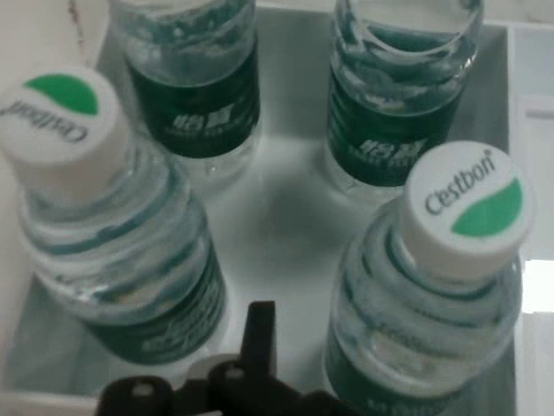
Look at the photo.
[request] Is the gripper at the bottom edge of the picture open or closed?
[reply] It looks closed
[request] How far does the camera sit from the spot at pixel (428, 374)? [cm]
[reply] 22.1 centimetres
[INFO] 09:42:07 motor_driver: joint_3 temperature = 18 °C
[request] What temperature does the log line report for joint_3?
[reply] The log reports 18 °C for joint_3.
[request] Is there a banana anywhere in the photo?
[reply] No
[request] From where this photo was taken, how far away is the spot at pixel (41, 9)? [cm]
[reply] 44.9 centimetres
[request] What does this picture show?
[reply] Four clear plastic water bottles with green labels stand in a pale container, with a dark gripper at the bottom edge.
